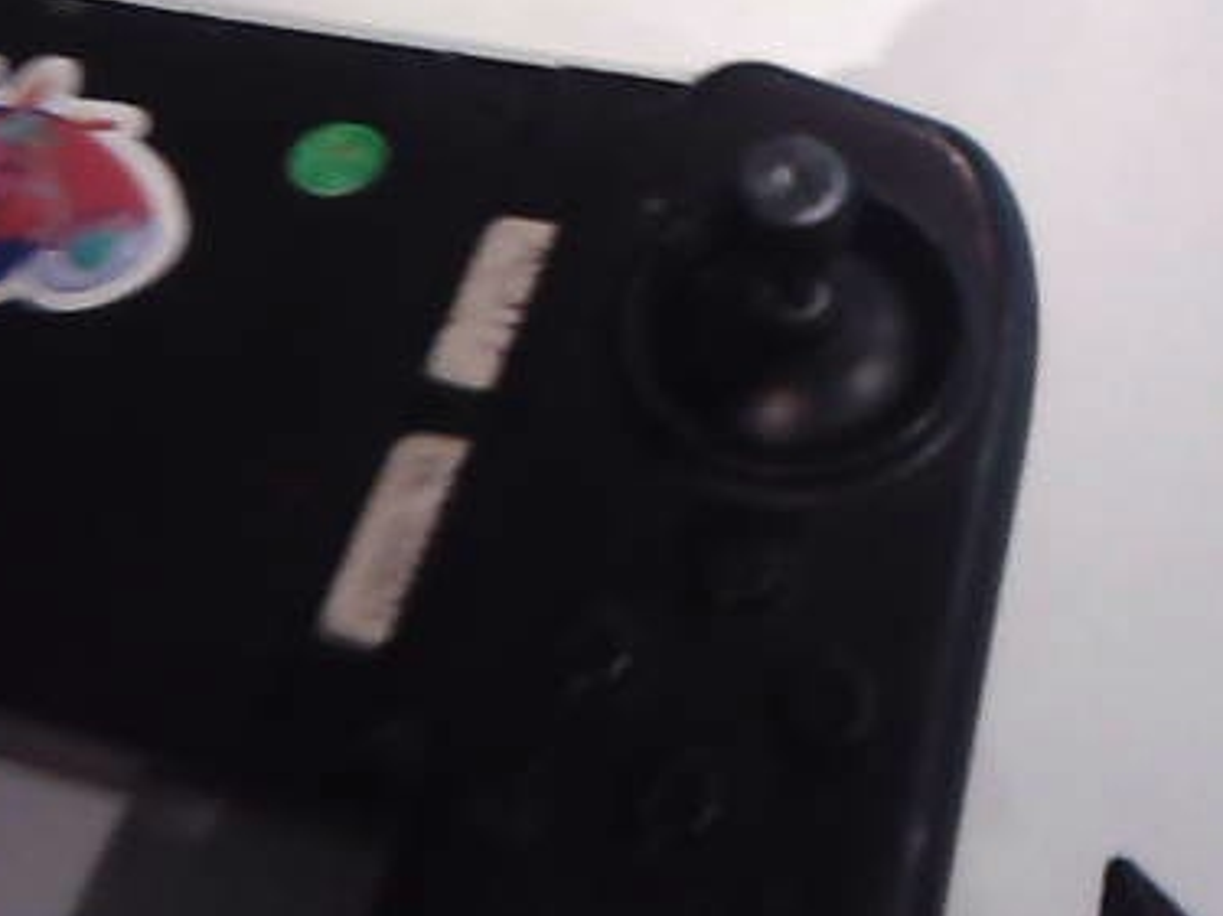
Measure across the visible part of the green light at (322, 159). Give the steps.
Physical span ≈ 1.0 cm
Endpoints: (288, 159), (386, 159)
Span in pixels = 386 − 288 = 98 px
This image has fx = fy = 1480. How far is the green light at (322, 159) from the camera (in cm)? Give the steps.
Depth = focal length × physical span / span in pixels = 1480 × 1.0 / 98 = 15.1 cm
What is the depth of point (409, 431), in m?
0.132
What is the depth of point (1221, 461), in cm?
15.3
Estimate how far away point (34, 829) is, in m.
0.146
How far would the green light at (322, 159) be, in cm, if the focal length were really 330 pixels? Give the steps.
Depth = focal length × physical span / span in pixels = 330 × 1.0 / 98 = 3.4 cm
